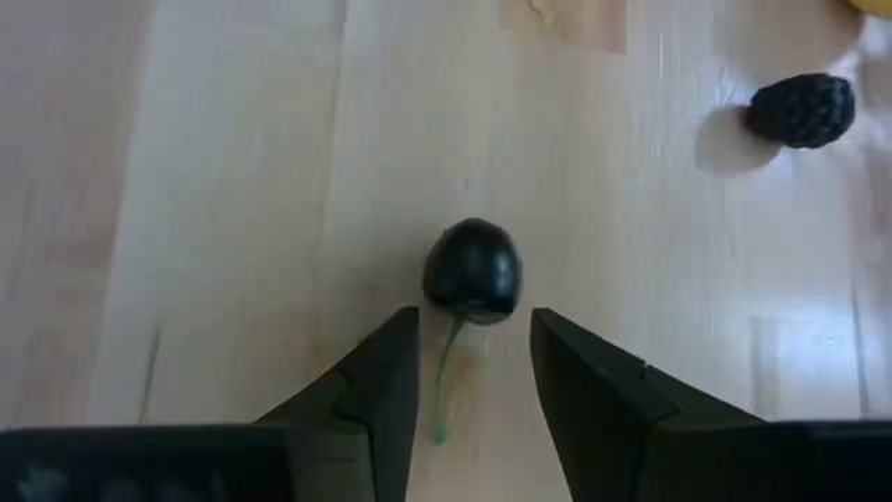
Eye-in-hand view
Please state the horizontal and vertical adjustment that aligns the gripper's axis with the thin green stem near <441, 381>.
left by 11 millimetres; down by 17 millimetres
What's the left-right, up-down, front-back correction to get the jaws on the dark cherry near <474, 268>?
left by 3 millimetres; up by 15 millimetres; forward by 0 millimetres
